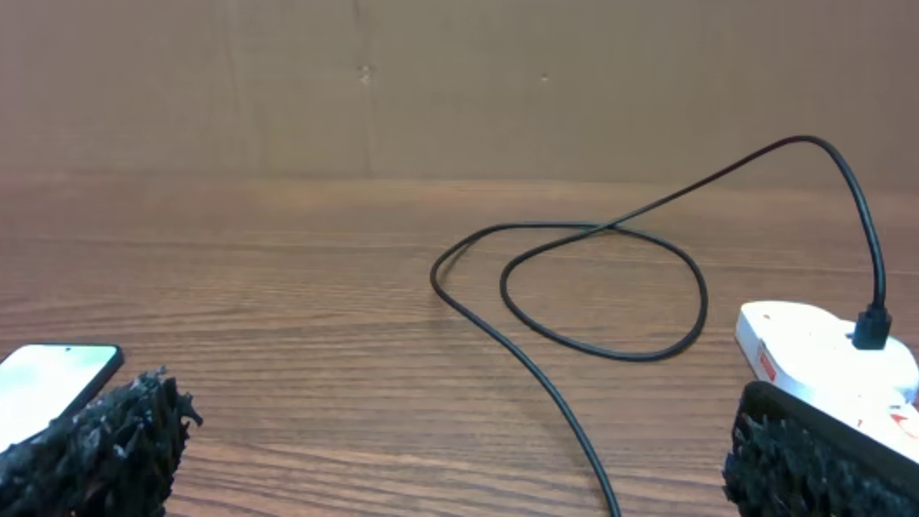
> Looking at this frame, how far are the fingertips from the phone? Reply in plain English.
I'd put it at 373 mm.
